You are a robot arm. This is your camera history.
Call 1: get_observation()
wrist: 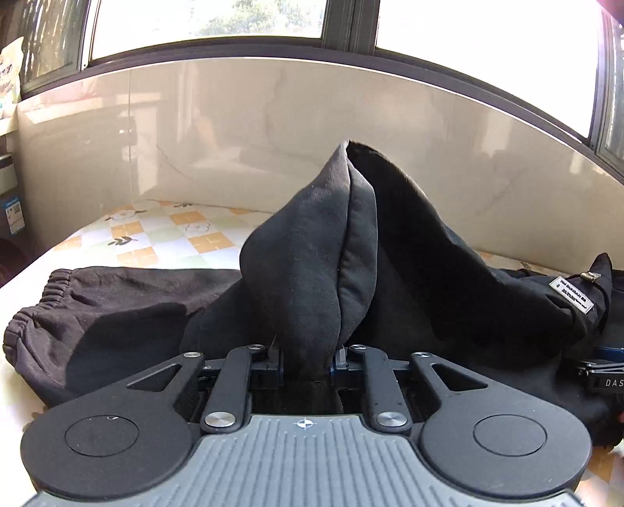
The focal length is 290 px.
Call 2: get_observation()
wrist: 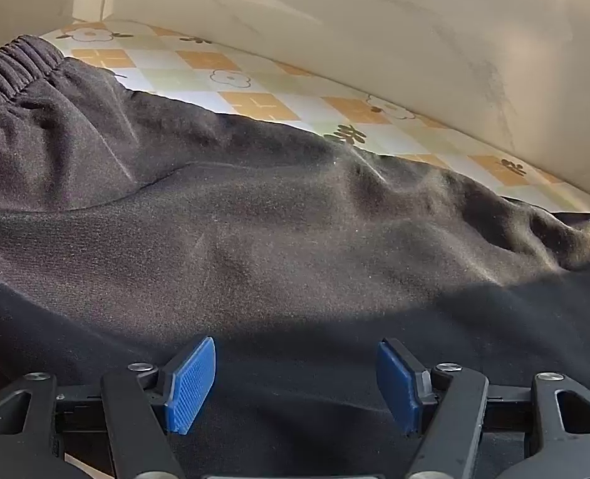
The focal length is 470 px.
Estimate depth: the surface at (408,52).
Around 48.2 cm.
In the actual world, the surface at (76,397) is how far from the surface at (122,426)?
My estimate is 2.0 cm.
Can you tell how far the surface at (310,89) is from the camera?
It's about 46.1 cm away.
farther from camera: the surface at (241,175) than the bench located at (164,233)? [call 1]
yes
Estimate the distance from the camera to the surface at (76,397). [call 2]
About 8.6 cm.
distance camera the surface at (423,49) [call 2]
Close to 47.7 cm.
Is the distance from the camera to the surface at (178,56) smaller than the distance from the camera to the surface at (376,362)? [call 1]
no
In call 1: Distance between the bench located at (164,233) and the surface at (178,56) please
roughly 39.9 cm
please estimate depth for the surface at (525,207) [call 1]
Maybe 45.1 cm.
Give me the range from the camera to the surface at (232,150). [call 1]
Estimated at 45.5 cm.
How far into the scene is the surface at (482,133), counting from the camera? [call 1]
Its depth is about 39.1 cm.
